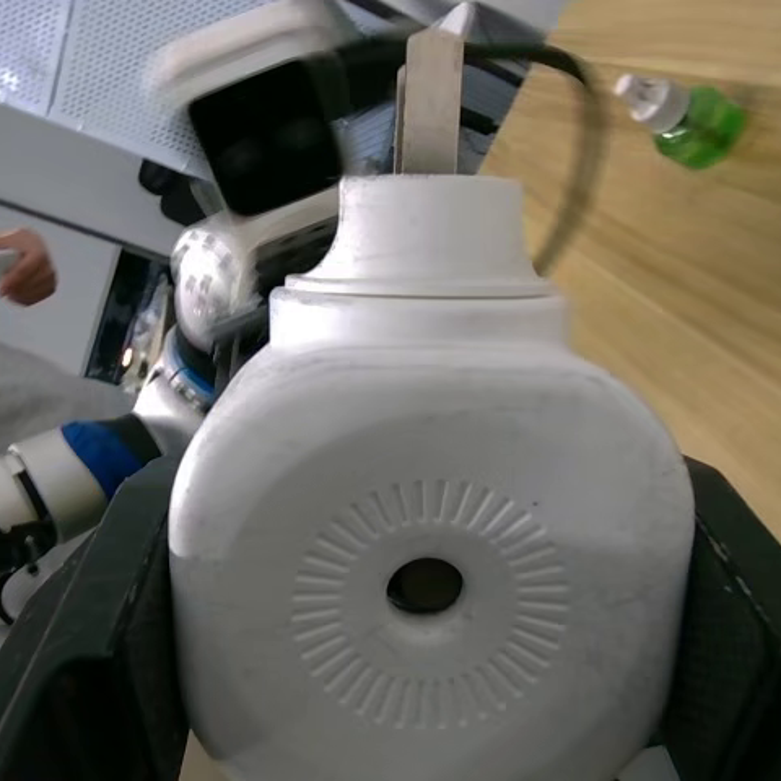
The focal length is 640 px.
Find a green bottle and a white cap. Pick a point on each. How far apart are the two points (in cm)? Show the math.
Green bottle: at (695, 122), depth ≈ 37.9 cm
White cap: at (659, 101), depth ≈ 37.4 cm
Difference across the image ≈ 2.6 cm
Depth difference = 37.9 - 37.4 = 0.5 cm
Total distance = sqrt(difference across the image^2 + depth difference^2) = sqrt(2.6^2 + 0.5^2) = 2.6 cm
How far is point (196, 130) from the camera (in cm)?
16.6
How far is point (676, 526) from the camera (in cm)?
6.8
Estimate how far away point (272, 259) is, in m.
0.197
